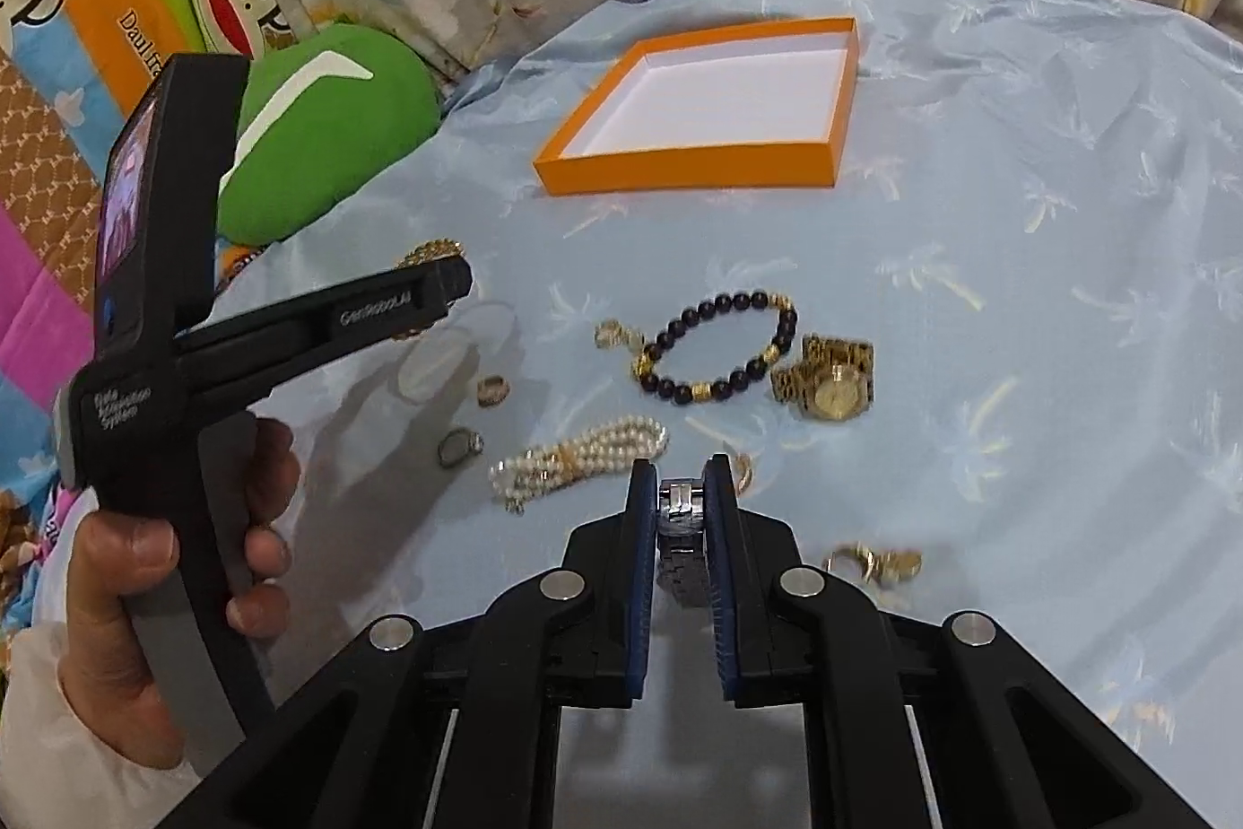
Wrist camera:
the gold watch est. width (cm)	3.8
